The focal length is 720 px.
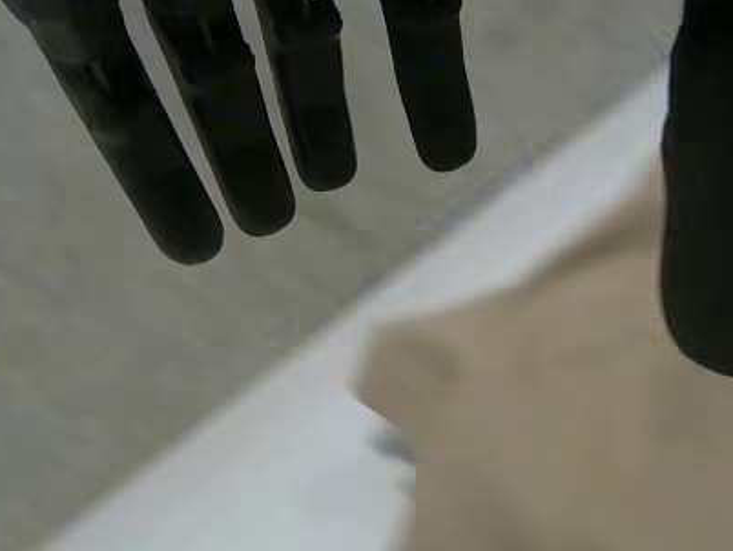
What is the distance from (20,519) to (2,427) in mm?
95

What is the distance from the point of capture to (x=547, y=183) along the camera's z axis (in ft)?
2.665

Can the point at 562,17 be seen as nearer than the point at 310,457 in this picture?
No

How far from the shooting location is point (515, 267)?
2.169ft

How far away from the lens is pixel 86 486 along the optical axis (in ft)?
2.404

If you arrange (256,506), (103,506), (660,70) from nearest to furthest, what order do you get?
1. (256,506)
2. (103,506)
3. (660,70)

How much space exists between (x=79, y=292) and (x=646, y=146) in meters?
0.592

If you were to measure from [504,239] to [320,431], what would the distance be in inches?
10.97

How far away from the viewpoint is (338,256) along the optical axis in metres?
0.809

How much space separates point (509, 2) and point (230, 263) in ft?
1.478

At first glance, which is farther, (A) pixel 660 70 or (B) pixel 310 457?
(A) pixel 660 70

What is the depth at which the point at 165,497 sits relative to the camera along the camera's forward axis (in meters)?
0.673

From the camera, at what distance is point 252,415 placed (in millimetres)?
723

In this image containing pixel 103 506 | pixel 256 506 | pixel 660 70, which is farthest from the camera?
pixel 660 70

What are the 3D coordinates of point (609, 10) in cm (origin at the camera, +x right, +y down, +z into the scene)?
(31.0, -33.7, 91.0)

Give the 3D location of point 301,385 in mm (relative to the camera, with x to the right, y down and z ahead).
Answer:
(-64, 111, 716)

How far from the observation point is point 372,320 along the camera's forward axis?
0.755 metres

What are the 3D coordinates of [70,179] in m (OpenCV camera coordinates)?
(-0.281, -0.090, 0.710)

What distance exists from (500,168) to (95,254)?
46.6 centimetres

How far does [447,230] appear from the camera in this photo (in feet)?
2.799

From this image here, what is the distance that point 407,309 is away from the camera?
726 millimetres

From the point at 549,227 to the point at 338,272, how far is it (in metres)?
0.244

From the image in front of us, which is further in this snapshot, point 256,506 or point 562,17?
point 562,17
